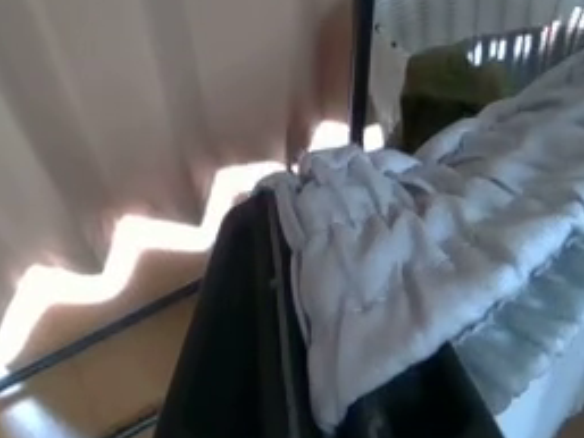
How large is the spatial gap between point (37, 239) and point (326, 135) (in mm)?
496

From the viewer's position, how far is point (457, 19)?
0.970 meters

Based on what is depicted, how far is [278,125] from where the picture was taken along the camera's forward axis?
1.162 metres

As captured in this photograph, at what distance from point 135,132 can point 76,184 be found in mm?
112

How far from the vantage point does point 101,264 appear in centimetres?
114.6

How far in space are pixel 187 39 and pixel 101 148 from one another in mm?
194

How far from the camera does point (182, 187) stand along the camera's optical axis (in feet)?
3.670

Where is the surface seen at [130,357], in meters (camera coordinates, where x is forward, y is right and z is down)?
(1.100, -0.245, 0.209)

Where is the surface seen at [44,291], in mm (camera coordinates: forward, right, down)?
(1134, -388, 113)

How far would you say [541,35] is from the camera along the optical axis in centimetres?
99.2

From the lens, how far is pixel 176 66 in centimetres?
95.3

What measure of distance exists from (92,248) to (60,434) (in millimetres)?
277

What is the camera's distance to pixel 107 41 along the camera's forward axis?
876mm

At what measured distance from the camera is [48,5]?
81.8 centimetres

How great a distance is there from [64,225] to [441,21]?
579 millimetres

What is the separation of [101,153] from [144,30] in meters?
0.222

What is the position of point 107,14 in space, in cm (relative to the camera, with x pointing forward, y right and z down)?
(84.4, -21.1, -23.3)

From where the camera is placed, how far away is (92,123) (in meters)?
0.976
